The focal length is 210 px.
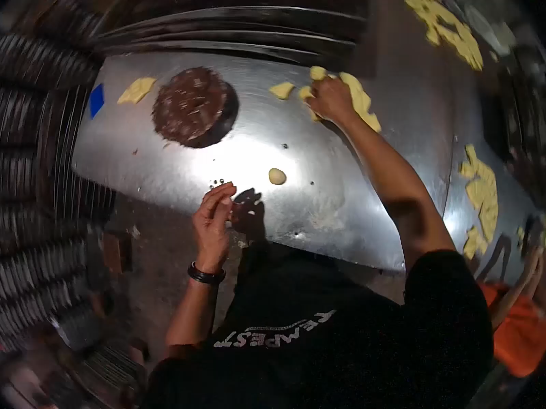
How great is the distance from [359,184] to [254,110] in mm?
294

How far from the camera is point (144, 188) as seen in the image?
0.480 m

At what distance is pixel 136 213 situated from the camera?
1.330 metres

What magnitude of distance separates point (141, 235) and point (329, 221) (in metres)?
1.348

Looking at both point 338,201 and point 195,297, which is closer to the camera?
point 195,297

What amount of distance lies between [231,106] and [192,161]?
0.519 feet

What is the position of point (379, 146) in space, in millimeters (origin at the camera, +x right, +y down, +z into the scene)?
(179, -96, 309)

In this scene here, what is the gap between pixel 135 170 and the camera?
47.7 centimetres

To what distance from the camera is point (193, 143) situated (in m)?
0.453

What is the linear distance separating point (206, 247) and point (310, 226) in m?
0.239

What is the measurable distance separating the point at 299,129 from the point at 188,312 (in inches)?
16.60

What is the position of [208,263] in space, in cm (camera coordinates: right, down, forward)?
(-9.7, 9.0, 30.1)

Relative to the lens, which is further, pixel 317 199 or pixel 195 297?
pixel 317 199

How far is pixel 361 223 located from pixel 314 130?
23.6cm

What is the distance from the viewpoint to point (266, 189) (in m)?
0.453

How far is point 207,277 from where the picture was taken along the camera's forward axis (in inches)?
12.04

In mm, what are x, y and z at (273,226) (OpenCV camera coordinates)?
(1, 48, 465)

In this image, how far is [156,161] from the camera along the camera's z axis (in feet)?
1.541

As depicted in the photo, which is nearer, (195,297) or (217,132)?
(195,297)

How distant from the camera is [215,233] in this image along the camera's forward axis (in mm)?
301

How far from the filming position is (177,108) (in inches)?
15.55
